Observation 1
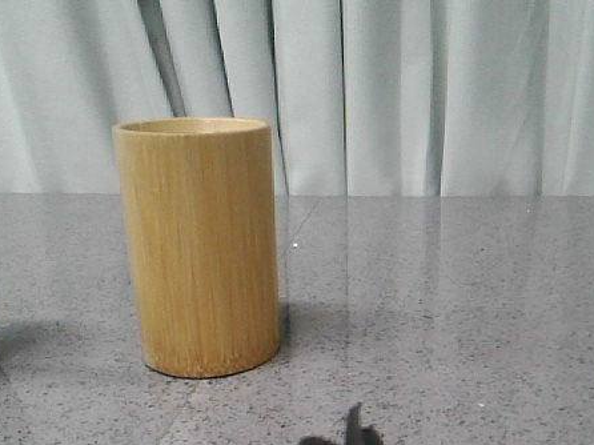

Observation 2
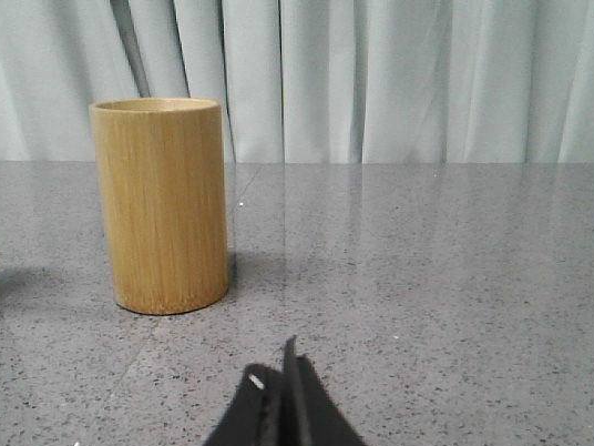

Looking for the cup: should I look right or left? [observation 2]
left
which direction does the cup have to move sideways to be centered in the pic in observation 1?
right
